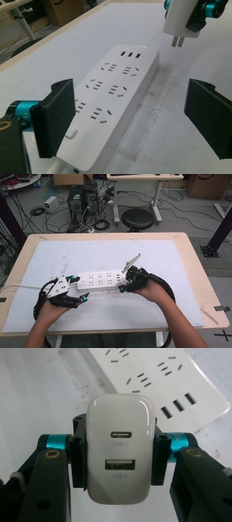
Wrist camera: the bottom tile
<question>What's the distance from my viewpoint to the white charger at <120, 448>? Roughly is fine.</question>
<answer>3 inches</answer>
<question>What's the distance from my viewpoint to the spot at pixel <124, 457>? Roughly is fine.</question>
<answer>3 inches</answer>
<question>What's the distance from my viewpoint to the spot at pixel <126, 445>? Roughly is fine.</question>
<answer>3 inches</answer>
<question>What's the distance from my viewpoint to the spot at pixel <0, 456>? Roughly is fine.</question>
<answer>7 inches</answer>
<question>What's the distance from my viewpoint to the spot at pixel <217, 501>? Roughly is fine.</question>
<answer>2 inches</answer>
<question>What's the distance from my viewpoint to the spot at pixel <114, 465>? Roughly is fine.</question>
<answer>3 inches</answer>
